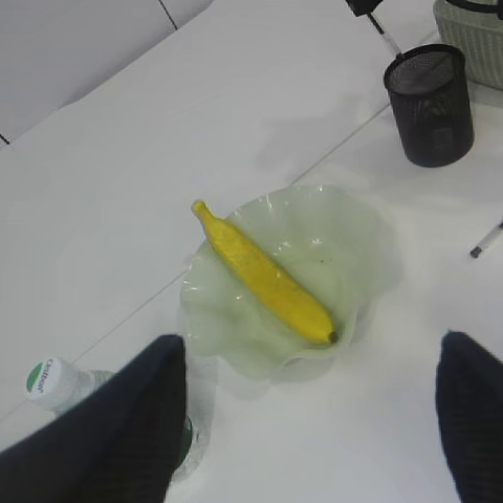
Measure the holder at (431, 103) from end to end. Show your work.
Physical size ≈ 13.2 cm
Endpoints: (421, 46), (436, 167)
Size in pixels = √((436 - 421)² + (167 - 46)²) = 122 px
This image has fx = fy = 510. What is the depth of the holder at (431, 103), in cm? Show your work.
Distance from the camera = focal length × physical size / size in pixels = 510 × 13.2 / 122 = 55.2 cm
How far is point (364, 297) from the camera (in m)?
0.486
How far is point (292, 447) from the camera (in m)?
0.449
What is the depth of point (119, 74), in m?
1.022
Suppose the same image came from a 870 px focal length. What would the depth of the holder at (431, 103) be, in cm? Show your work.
Distance from the camera = focal length × physical size / size in pixels = 870 × 13.2 / 122 = 94.1 cm
